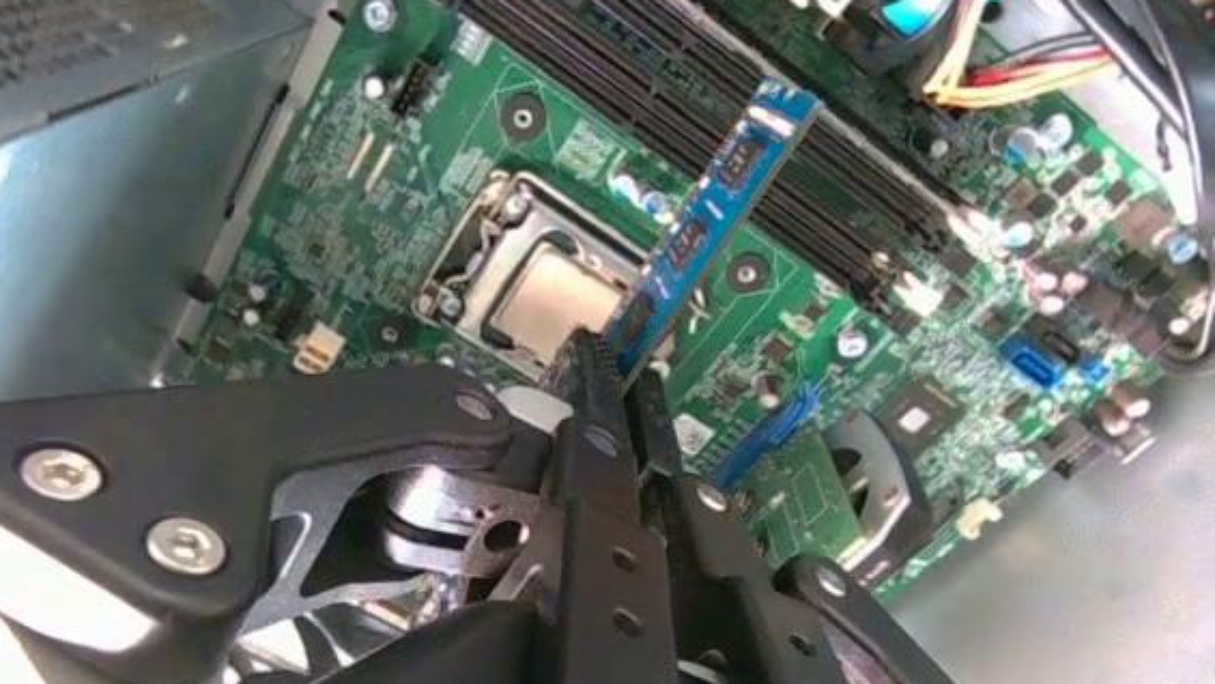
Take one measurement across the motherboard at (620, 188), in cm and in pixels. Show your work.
True size ≈ 22.1 cm
Edges: (313, 91), (1160, 359)
Size in pixels = √((1160 - 313)² + (359 - 91)²) = 888 px
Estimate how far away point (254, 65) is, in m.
0.195
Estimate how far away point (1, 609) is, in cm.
7.1
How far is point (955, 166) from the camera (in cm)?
22.0
